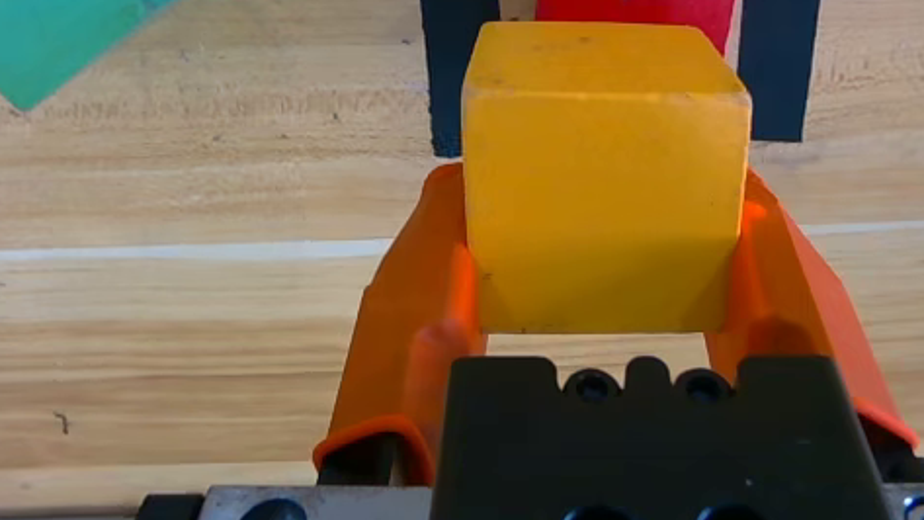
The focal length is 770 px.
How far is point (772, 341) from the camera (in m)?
0.102
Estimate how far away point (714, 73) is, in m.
0.120
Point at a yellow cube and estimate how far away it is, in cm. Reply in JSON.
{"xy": [606, 130], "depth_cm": 11.3}
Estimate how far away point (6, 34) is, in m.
0.154
